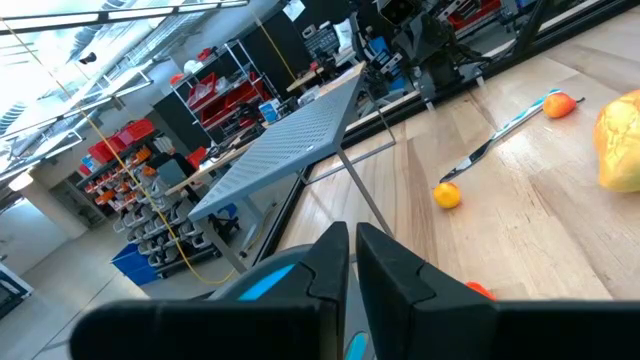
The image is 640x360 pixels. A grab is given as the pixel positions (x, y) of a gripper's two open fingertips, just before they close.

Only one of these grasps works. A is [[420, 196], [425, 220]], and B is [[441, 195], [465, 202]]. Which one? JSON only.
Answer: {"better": "B", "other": "misses"}

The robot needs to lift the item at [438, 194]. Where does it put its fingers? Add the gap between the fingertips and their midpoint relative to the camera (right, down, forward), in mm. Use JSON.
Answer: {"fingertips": [[421, 213], [479, 187]], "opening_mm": 74, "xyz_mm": [154, 21, 393]}

